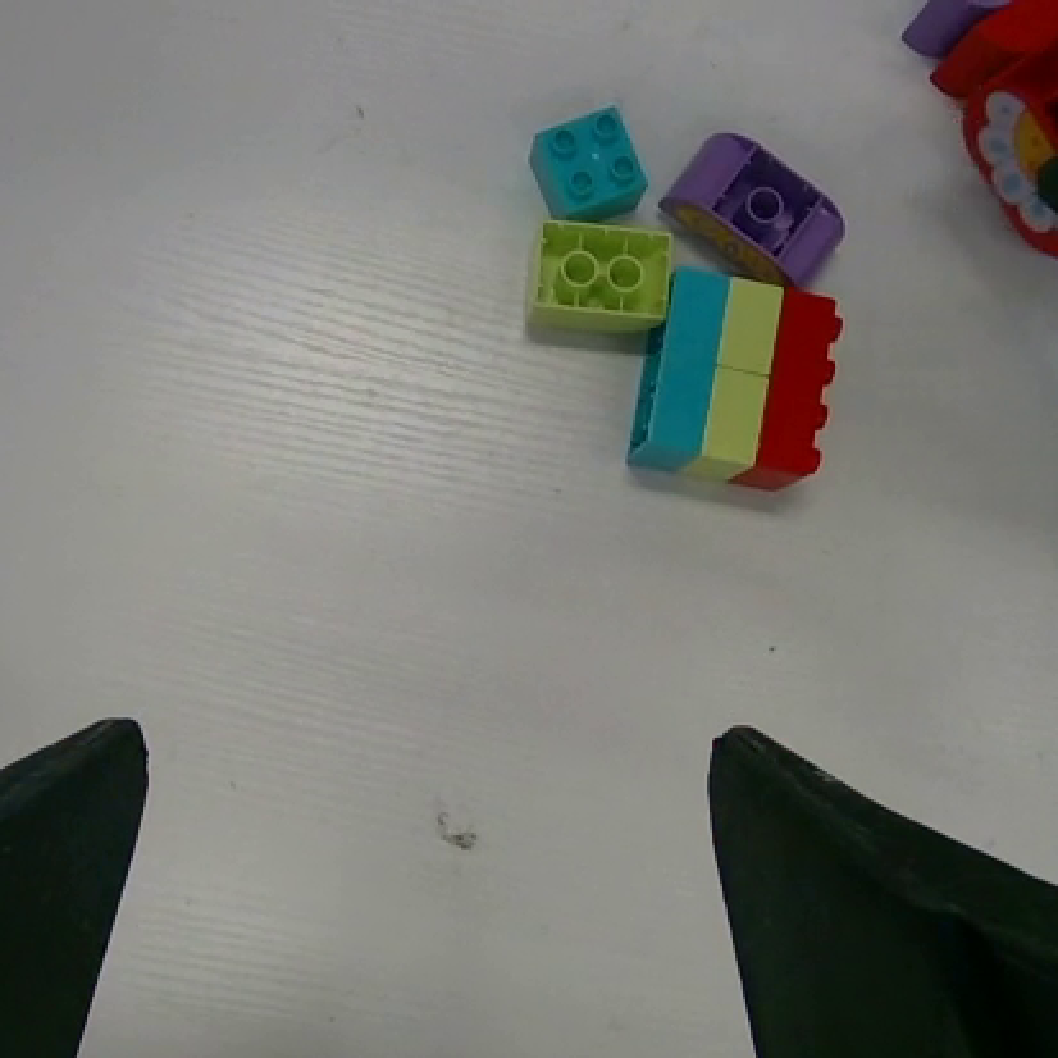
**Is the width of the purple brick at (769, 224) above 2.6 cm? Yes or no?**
Yes

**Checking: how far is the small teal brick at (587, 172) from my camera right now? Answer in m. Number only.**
0.348

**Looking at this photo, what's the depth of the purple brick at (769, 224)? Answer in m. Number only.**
0.350

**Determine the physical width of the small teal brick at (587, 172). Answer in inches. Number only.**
1.3

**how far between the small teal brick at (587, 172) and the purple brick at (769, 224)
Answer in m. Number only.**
0.067

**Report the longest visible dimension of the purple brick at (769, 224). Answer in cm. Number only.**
5.8

